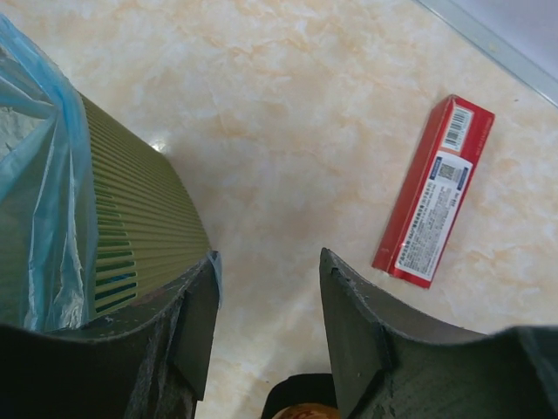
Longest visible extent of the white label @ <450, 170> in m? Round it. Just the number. 0.12
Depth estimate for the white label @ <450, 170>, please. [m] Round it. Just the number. 0.32
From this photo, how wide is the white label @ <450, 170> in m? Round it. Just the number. 0.04
